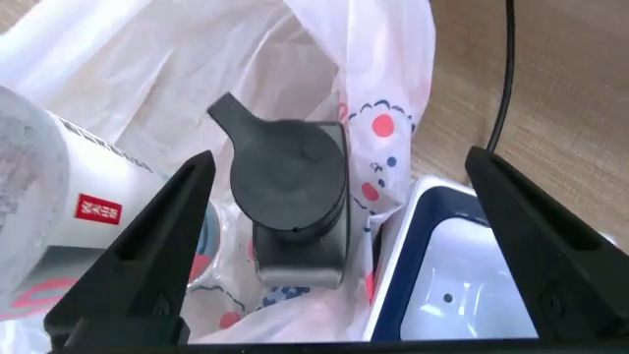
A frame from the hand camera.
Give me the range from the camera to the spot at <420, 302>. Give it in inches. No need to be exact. About 6 inches.
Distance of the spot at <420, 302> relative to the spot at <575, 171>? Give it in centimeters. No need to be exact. 15 centimeters or so.
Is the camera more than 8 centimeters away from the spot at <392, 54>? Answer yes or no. Yes
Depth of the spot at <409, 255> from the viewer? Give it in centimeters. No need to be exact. The camera is 16 centimeters from the spot at <409, 255>.
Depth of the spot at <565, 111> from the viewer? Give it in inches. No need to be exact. The depth is 9 inches.
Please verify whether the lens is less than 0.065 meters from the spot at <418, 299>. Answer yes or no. No
